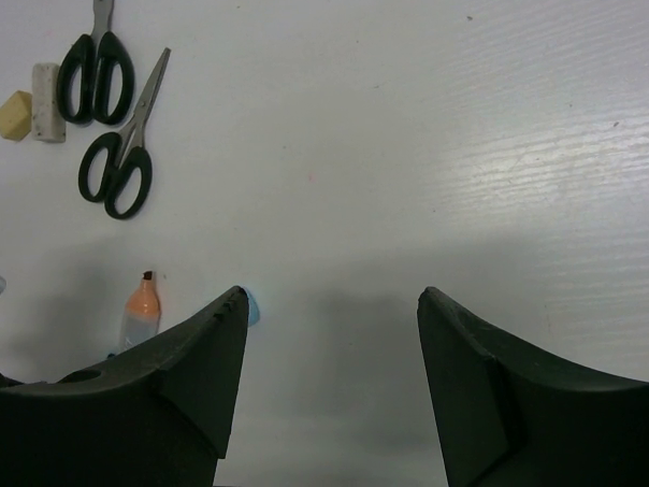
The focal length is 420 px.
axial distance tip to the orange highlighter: 0.061 m
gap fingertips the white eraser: 0.273 m
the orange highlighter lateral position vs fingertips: 0.123 m to the left
